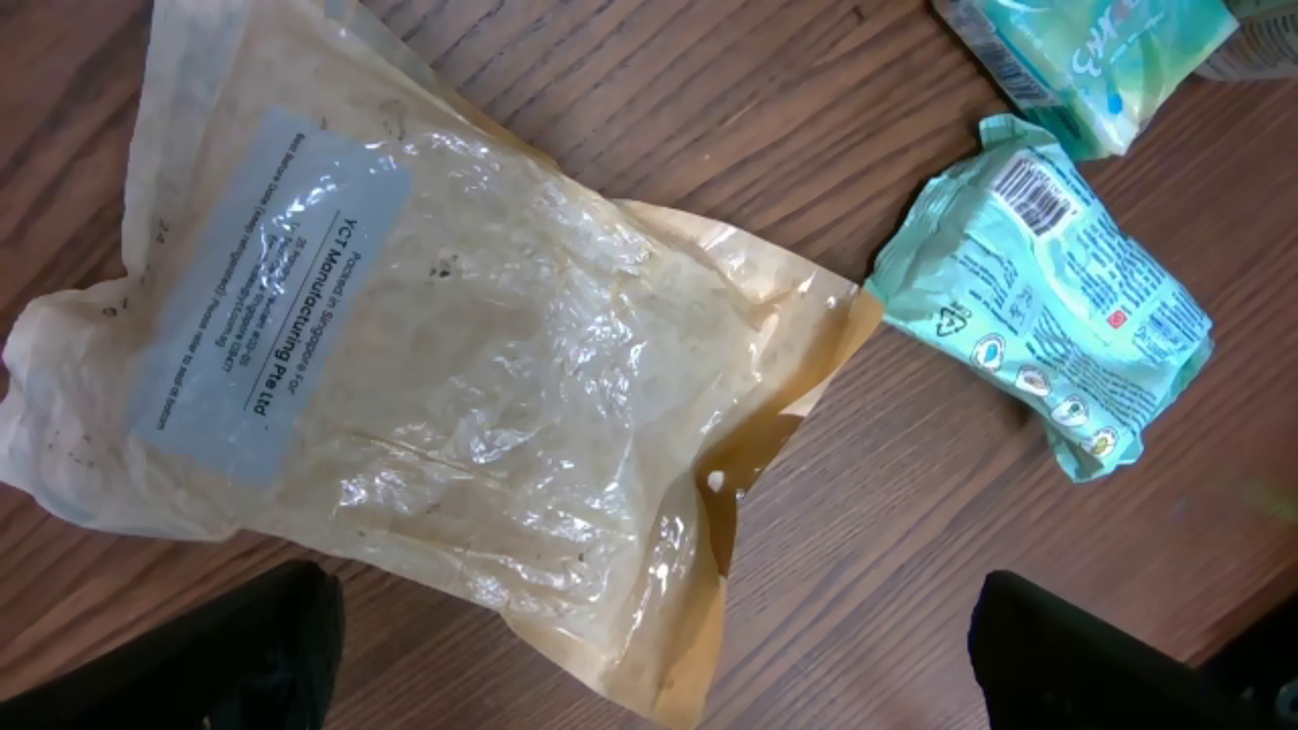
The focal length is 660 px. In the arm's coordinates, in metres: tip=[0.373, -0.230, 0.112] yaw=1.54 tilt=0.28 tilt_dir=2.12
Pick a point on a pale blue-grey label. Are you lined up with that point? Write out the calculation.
Pale blue-grey label: pixel (317, 191)
Spot straight below the gripper: (575, 405)
Gap right in the image: about -0.055 m
Gap up in the image: about 0.054 m
Image right, in the arm's axes = (cos(yaw), sin(yaw)) = (cos(1.54), sin(1.54)) = (0.031, 1.000)
Image up, in the arm's axes = (-sin(yaw), cos(yaw)) = (-1.000, 0.031)
Move = gap right * image right + gap up * image up = -0.055 * (0.031, 1.000) + 0.054 * (-1.000, 0.031) = (-0.056, -0.053) m
Target = tip + move = (0.373, -0.230) + (-0.056, -0.053) = (0.317, -0.283) m
Distance to move = sqrt((-0.056)^2 + (-0.053)^2) = 0.077 m
Lined up (within 0.02 m)? 0.077 >= 0.02, so no
